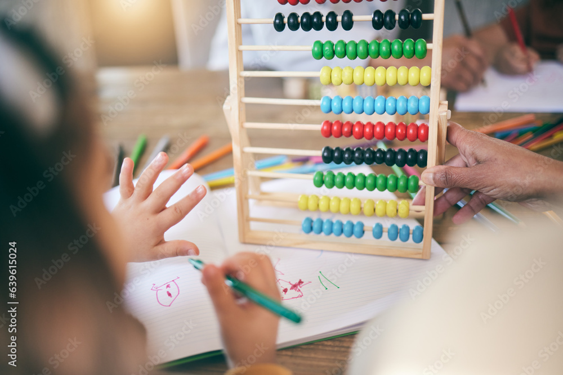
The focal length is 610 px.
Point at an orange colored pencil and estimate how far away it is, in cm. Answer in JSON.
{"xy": [507, 124], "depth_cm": 92.8}
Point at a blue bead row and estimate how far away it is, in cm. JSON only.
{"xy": [358, 230], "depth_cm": 71.5}
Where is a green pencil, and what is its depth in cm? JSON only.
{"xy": [255, 295], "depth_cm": 50.6}
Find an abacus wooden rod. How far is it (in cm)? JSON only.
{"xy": [324, 19], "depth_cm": 66.5}
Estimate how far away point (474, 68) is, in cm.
110.7
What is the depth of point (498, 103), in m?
1.034
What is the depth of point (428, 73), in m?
0.632
